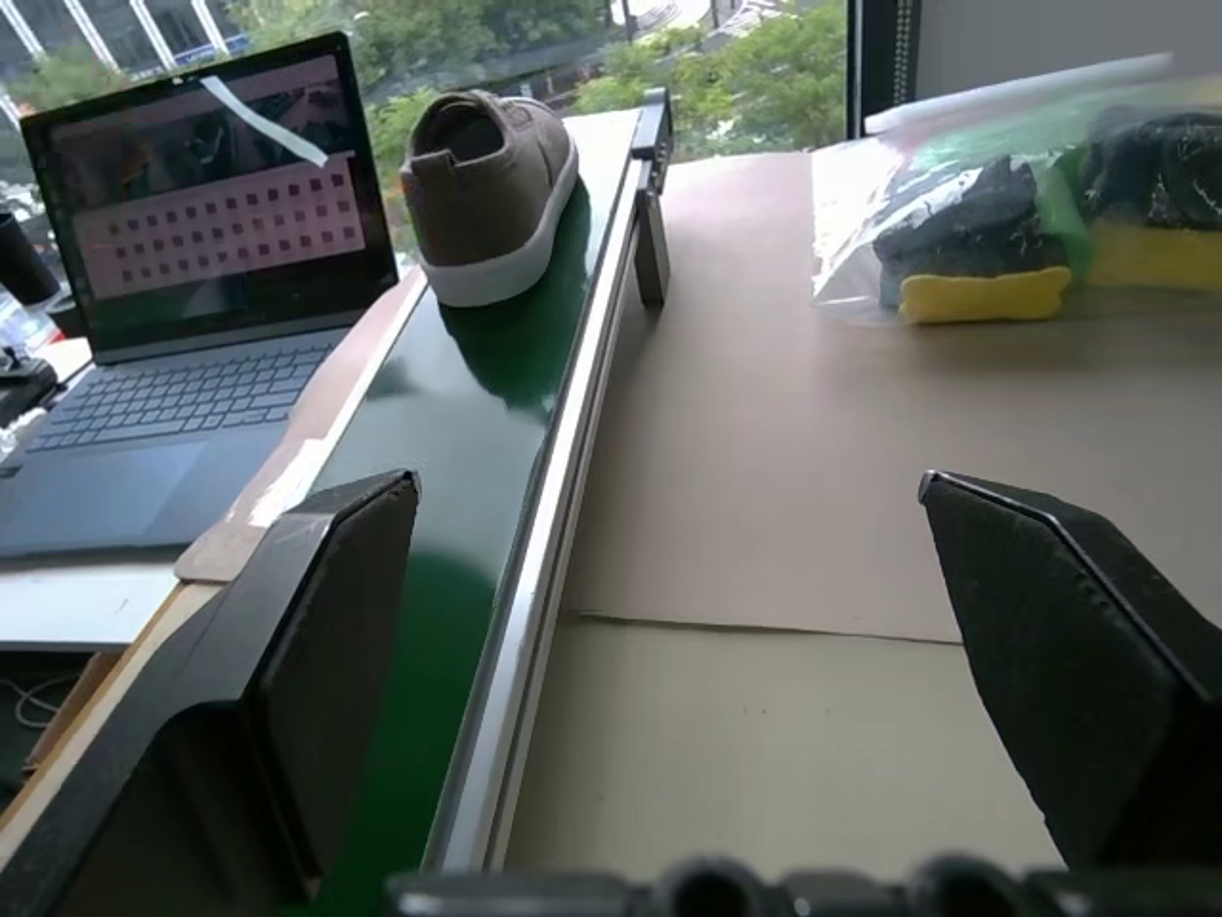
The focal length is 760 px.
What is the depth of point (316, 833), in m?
0.068
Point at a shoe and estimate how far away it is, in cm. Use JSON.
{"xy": [489, 170], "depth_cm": 29.3}
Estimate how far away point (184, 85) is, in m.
0.584
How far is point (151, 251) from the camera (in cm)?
62.8
